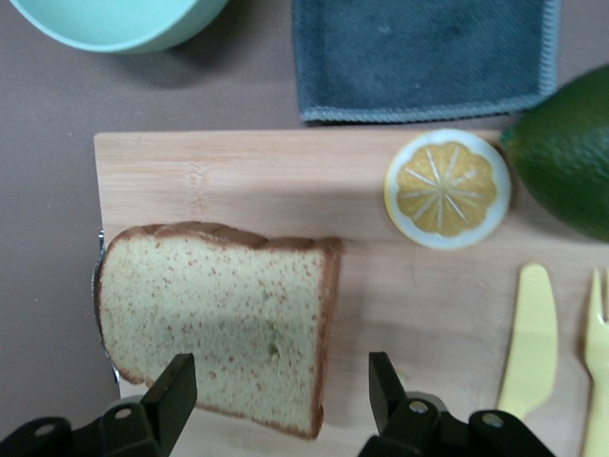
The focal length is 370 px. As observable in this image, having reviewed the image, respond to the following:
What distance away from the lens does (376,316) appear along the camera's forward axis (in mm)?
204

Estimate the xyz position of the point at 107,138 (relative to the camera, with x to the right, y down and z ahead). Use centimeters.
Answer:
(-12.1, -5.6, 22.2)

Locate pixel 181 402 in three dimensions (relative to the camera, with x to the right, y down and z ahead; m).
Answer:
(-0.046, 0.064, 0.135)

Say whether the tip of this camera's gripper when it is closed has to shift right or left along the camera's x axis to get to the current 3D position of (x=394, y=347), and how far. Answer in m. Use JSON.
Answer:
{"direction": "right", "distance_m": 0.060}

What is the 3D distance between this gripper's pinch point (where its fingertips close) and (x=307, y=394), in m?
0.053

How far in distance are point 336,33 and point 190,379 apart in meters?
0.176

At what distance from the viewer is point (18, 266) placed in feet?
0.886

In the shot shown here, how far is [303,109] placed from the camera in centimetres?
19.2

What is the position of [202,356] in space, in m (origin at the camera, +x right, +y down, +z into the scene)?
(-0.062, 0.075, 0.217)

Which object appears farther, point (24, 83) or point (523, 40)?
point (24, 83)

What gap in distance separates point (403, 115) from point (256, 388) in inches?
6.74

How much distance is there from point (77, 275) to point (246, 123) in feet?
0.543

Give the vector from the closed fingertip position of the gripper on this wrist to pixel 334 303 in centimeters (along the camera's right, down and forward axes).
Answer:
(2.6, -1.9, 4.2)

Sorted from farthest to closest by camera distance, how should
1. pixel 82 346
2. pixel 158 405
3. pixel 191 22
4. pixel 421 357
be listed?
pixel 82 346
pixel 421 357
pixel 191 22
pixel 158 405

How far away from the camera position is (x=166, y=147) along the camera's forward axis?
214 millimetres

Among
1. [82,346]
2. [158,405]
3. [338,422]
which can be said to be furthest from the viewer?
[82,346]

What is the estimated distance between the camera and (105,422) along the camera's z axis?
105 mm

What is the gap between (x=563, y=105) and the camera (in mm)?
126

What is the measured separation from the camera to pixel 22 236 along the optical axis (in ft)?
0.868

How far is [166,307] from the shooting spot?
0.217 meters

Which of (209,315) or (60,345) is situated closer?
(209,315)

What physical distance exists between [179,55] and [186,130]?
0.046m

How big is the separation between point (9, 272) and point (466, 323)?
31.8 cm

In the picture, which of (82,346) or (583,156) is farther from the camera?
(82,346)

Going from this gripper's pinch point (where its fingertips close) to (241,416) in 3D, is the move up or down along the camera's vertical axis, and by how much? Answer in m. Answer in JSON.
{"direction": "down", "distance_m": 0.052}

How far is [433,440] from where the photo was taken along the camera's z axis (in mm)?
97

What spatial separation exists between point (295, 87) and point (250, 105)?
0.027 meters
